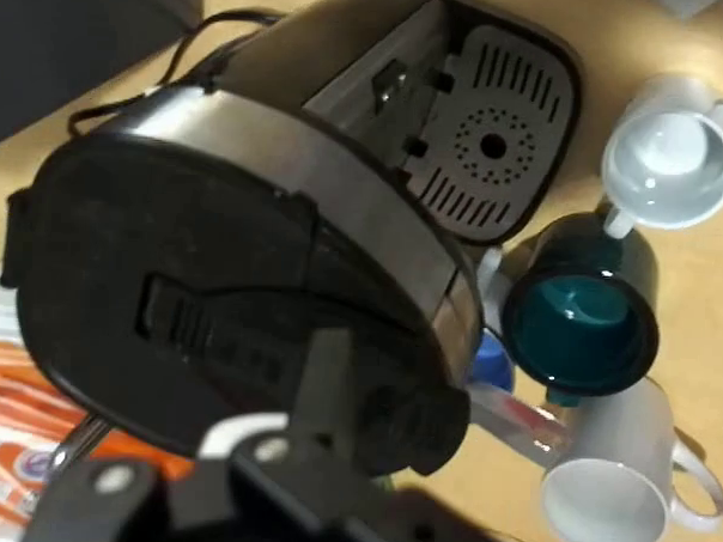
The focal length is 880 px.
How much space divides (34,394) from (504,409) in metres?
0.396

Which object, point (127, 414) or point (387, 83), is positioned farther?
point (387, 83)

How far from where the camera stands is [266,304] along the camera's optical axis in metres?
0.347

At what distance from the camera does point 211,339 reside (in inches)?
14.38

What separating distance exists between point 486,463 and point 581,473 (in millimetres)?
158

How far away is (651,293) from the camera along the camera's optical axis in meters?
0.567

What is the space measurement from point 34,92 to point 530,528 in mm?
551

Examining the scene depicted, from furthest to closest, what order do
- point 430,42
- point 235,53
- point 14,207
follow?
point 430,42 > point 235,53 > point 14,207

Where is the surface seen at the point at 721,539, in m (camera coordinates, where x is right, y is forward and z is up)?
(0.300, 0.716, -0.224)

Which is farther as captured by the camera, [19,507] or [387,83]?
[19,507]

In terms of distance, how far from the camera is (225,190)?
0.327 m

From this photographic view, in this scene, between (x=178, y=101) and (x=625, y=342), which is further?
(x=625, y=342)

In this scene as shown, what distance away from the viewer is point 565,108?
1.849 ft

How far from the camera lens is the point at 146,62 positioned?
0.634 metres

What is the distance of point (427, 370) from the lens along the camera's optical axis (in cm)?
34.1

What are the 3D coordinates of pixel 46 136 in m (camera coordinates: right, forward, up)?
(-0.266, 0.765, 0.114)

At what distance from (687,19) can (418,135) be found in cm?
18.6

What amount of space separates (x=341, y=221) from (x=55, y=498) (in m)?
0.232

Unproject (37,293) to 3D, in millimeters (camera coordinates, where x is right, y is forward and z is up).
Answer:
(-136, 381, -10)

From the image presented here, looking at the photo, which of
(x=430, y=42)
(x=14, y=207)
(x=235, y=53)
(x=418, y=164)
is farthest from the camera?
(x=418, y=164)

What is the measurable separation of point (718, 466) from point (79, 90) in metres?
0.544

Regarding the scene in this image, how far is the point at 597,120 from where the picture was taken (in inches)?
22.85

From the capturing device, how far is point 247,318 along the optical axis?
0.354 meters
